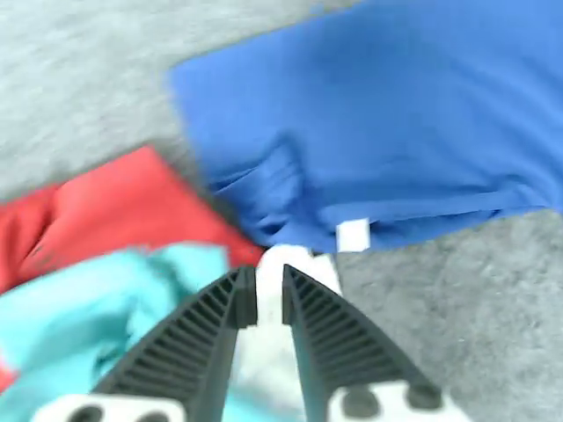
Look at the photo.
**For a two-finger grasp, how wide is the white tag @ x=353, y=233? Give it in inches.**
0.8 inches

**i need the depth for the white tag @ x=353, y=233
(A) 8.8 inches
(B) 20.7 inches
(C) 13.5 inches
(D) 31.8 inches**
A

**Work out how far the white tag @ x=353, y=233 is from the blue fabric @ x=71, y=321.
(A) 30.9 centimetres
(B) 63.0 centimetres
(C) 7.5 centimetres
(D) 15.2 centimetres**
D

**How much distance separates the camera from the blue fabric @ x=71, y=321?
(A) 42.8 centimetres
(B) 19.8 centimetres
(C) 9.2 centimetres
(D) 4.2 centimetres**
B

